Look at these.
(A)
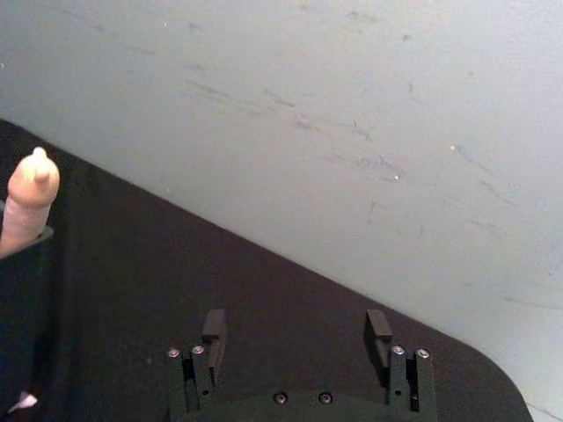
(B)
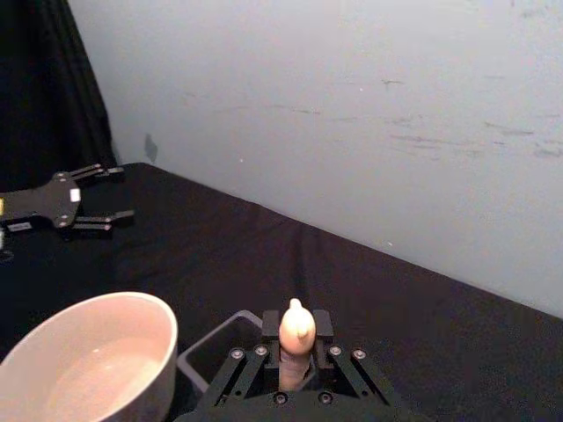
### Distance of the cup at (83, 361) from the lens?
31.7 cm

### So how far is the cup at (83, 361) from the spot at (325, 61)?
41.3 cm

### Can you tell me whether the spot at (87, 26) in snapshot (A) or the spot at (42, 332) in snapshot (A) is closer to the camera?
The spot at (42, 332) in snapshot (A)

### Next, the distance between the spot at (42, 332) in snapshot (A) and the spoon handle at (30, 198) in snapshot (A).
17.9 cm

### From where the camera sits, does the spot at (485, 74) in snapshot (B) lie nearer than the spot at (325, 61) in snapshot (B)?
Yes

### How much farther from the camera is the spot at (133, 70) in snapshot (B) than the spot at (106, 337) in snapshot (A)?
46.5 cm

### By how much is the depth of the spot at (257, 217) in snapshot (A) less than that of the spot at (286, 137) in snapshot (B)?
6.8 cm

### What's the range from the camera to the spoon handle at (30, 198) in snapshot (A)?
14.2 cm

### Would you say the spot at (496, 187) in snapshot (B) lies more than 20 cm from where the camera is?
Yes

